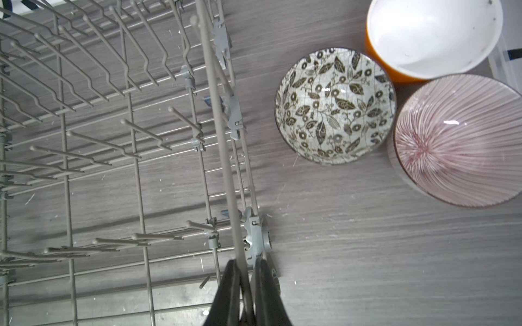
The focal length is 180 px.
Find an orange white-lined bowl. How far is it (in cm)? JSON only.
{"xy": [435, 36], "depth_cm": 20.9}
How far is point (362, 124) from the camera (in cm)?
20.9
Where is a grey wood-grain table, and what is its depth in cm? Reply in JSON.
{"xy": [367, 254], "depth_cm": 21.5}
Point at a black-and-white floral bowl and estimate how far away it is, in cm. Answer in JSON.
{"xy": [336, 105], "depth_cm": 22.6}
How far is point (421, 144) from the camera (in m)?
0.207
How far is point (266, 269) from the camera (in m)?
0.084
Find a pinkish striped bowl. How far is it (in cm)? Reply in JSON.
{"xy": [460, 141], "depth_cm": 19.5}
